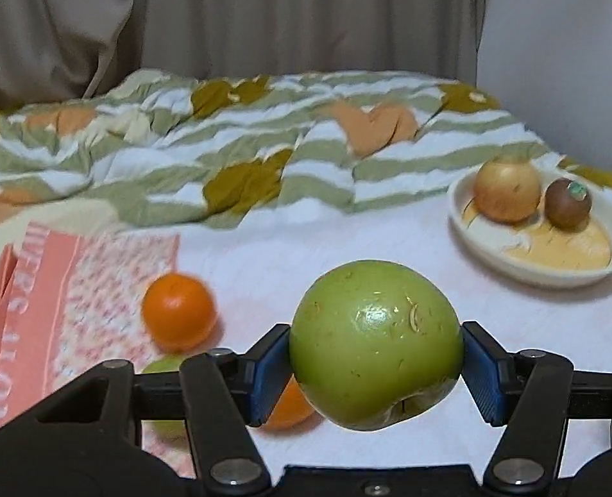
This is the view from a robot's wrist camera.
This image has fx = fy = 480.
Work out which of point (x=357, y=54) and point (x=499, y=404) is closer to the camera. point (x=499, y=404)
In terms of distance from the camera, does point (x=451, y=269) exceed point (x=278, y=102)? no
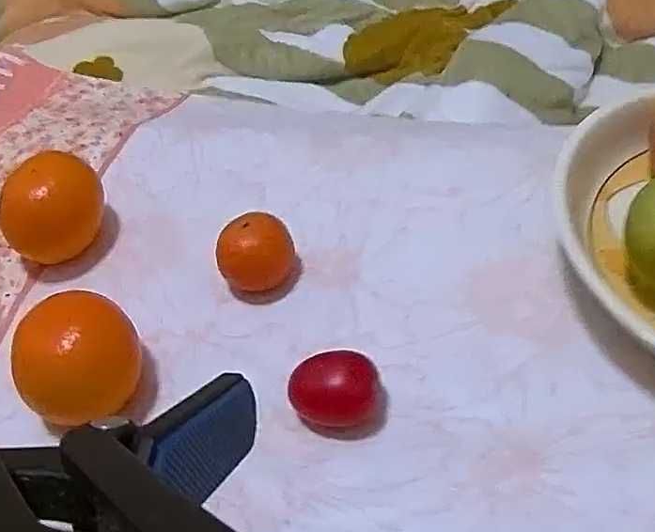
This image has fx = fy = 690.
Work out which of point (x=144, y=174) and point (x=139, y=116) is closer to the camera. point (x=144, y=174)
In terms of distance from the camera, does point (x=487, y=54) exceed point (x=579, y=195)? yes
